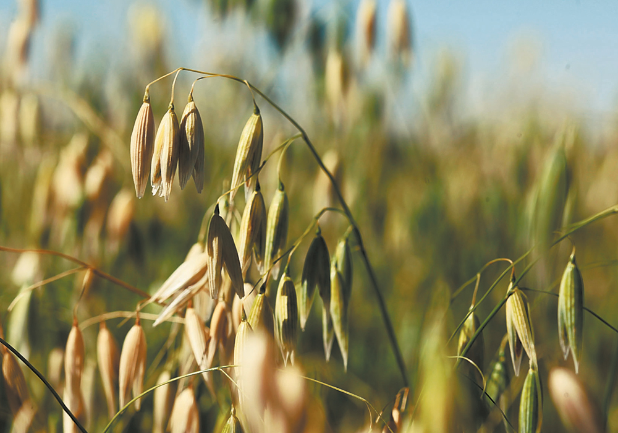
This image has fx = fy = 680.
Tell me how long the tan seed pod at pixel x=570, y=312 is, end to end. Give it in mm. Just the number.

24

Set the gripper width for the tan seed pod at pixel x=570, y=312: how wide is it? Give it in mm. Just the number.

5

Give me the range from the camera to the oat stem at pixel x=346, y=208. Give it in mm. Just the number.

144

